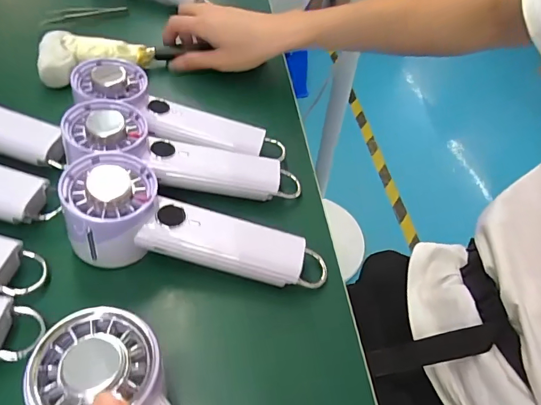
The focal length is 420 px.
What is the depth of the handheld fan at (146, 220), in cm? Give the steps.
Edge pixels: (66, 230), (321, 257)
Real span across the line of sight ≈ 19.1 cm
Apparent span = √((321 - 66)² + (257 - 230)²) = 256 px
Distance from the camera = focal length × real span / apparent span = 420 × 19.1 / 256 = 31.3 cm
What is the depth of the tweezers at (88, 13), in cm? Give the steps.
Edge pixels: (43, 20), (127, 6)
Real span across the line of sight ≈ 11.0 cm
Apparent span = √((127 - 43)² + (20 - 6)²) = 85 px
Distance from the camera = focal length × real span / apparent span = 420 × 11.0 / 85 = 54.4 cm
